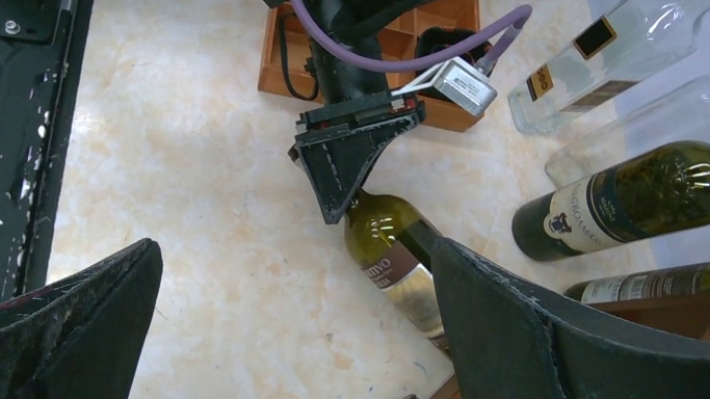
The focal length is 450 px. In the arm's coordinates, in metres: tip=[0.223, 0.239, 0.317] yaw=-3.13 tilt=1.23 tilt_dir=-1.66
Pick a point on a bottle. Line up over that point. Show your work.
Bottle: at (385, 247)
Going straight down, the gripper lands at: (217, 315)
Gap right in the picture: about 0.127 m
Gap up in the picture: about 0.050 m
Picture right, in the arm's axes = (cos(yaw), sin(yaw)) = (cos(-3.13), sin(-3.13)) = (-1.000, -0.012)
Picture up, in the arm's axes = (-sin(yaw), cos(yaw)) = (0.012, -1.000)
Move = gap right * picture right + gap up * picture up = 0.127 * (-1.000, -0.012) + 0.050 * (0.012, -1.000) = (-0.126, -0.052) m
Target = tip + move = (0.223, 0.239) + (-0.126, -0.052) = (0.097, 0.187) m
Distance to move = sqrt((-0.126)^2 + (-0.052)^2) = 0.136 m
Lined up to begin with (within 0.02 m)? 0.136 >= 0.02, so no
